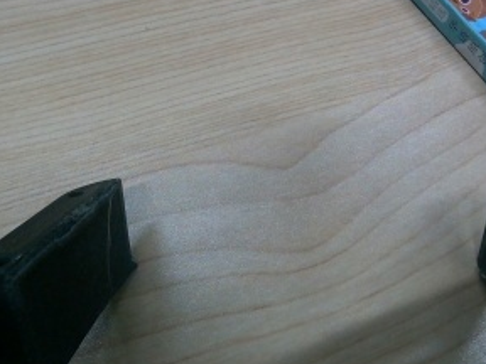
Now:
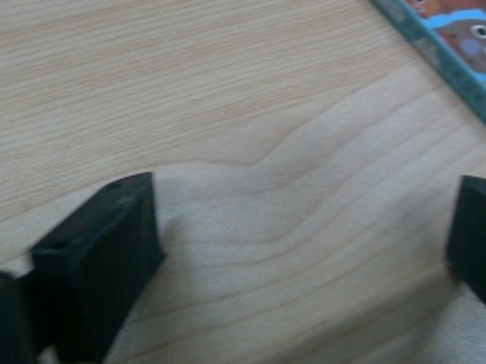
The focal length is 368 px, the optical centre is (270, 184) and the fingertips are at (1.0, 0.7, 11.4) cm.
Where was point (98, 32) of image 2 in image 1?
[128, 24]
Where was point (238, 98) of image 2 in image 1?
[273, 98]
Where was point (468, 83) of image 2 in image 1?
out of view
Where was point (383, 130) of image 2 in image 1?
[424, 137]
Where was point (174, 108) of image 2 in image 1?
[205, 106]
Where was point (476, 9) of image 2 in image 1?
out of view
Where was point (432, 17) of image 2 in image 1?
[479, 19]
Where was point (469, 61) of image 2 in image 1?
out of view
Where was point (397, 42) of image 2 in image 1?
[439, 45]
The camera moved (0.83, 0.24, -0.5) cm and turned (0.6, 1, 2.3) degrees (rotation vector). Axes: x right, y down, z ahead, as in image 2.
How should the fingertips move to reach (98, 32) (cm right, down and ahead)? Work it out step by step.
Same point in image 1: (128, 24)
Lens distortion: small
Without the rotation = (128, 24) rotated by (-0.6, -1, -2.3) degrees = (115, 33)
Disparity in x = 115 − 98 = 17 px
Pixels from centre = 115 − 270 = -155 px
Depth = (focal length × move right − pixels from centre × move ahead) / disparity = (368 × 0.83 − (-155) × (-0.5)) / 17 = (305.44 − 77.5) / 17 = 227.94 / 17 = 13.4 cm
Right of the camera = (x − centre x) × depth / focal length = (98 − 270) × 13.4 / 368 = -6.3 cm
Down from the camera = (y − centre y) × depth / focal length = (32 − 184) × 13.4 / 368 = -5.5 cm
From the fingertips = (right, down, depth) − fingertips = (-6.3, -5.5, 13.4) − (1.0, 0.7, 11.4) = (-7.3, -6.2, 2.0) cm
Between the fingers? no
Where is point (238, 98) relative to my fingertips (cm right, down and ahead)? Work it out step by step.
Same point in image 1: (273, 98)
Lens distortion: small
Without the rotation = (273, 98) rotated by (-0.6, -1, -2.3) degrees = (263, 102)
Disparity in x = 263 − 238 = 25 px
Pixels from centre = 263 − 270 = -7 px
Depth = (focal length × move right − pixels from centre × move ahead) / disparity = (368 × 0.83 − (-7) × (-0.5)) / 25 = (305.44 − 3.5) / 25 = 301.94 / 25 = 12.1 cm
Right of the camera = (x − centre x) × depth / focal length = (238 − 270) × 12.1 / 368 = -1.1 cm
Down from the camera = (y − centre y) × depth / focal length = (98 − 184) × 12.1 / 368 = -2.8 cm
From the fingertips = (right, down, depth) − fingertips = (-1.1, -2.8, 12.1) − (1.0, 0.7, 11.4) = (-2.1, -3.5, 0.7) cm
Between the fingers? no
